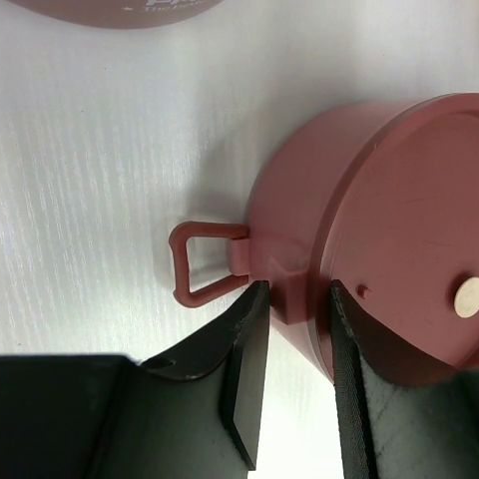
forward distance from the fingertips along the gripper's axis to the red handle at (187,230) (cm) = 3.1
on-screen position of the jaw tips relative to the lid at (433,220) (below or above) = below
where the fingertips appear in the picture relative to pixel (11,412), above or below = above
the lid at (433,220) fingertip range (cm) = 7.0
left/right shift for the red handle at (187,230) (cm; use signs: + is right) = -4.8
